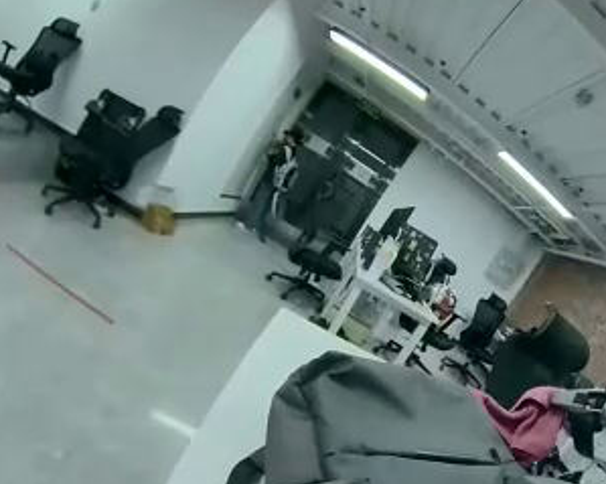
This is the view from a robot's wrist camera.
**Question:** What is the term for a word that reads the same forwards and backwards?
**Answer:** Such a word is called a palindrome.

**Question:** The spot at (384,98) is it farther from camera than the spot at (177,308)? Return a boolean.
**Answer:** true

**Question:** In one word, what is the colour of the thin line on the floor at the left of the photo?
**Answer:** Red

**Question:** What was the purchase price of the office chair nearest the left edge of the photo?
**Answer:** The photo cannot show this.

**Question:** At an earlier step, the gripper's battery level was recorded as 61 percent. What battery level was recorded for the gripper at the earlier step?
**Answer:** 61 percent

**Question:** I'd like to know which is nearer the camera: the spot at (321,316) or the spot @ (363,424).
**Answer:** Of the spot @ (363,424) and the spot at (321,316), the one nearer the lens is the spot @ (363,424).

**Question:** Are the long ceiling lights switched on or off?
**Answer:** They are switched on.

